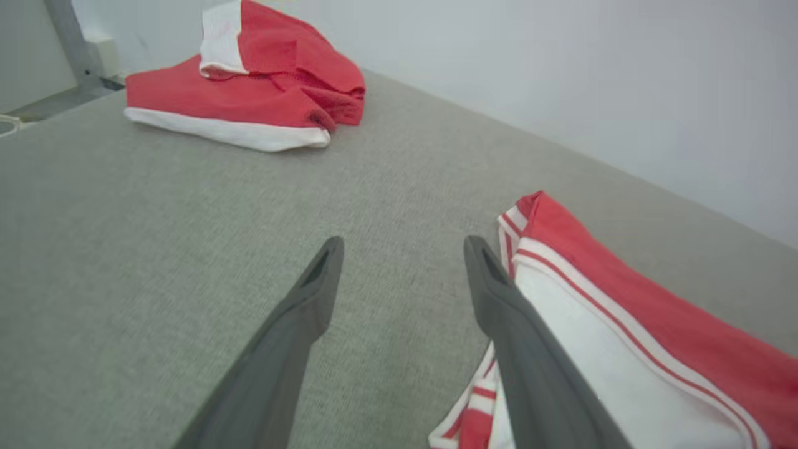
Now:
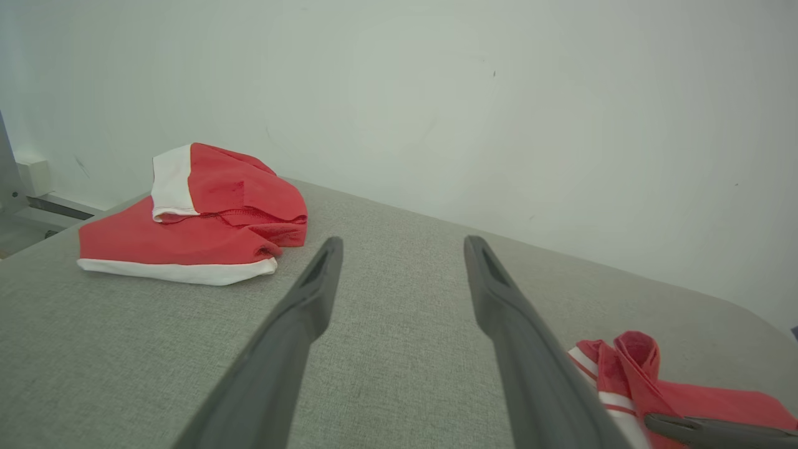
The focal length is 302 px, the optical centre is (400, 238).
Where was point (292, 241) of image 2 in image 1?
[347, 117]
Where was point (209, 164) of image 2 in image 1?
[261, 24]
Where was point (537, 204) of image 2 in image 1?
[635, 123]
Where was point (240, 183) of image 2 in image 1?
[293, 43]
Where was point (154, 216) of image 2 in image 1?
[201, 69]
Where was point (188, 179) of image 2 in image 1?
[238, 37]
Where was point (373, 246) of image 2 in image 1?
[437, 136]
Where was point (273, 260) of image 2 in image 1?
[326, 133]
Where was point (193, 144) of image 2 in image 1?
[244, 2]
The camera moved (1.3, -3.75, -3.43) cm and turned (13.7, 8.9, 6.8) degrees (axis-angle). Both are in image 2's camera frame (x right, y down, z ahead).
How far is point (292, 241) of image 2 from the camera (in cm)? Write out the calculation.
In image 1: (347, 117)
Lens distortion: small
Corrected for the turn = (347, 117) rotated by (-13.7, -8.9, -6.8) degrees = (292, 201)
Disparity in y = 201 - 241 = -40 px
Pixels from centre = 201 - 238 = -37 px
Depth = (focal length × move down - pixels from centre × move ahead) / disparity = (302 × (-3.75) - (-37) × (-3.43)) / (-40) = (-1132.5 - 126.91) / (-40) = -1259.41 / (-40) = 31.5 cm
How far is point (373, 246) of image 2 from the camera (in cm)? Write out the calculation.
In image 1: (437, 136)
Lens distortion: small
Corrected for the turn = (437, 136) rotated by (-13.7, -8.9, -6.8) degrees = (382, 211)
Disparity in y = 211 - 246 = -35 px
Pixels from centre = 211 - 238 = -27 px
Depth = (focal length × move down - pixels from centre × move ahead) / disparity = (302 × (-3.75) - (-27) × (-3.43)) / (-35) = (-1132.5 - 92.61) / (-35) = -1225.11 / (-35) = 35.0 cm
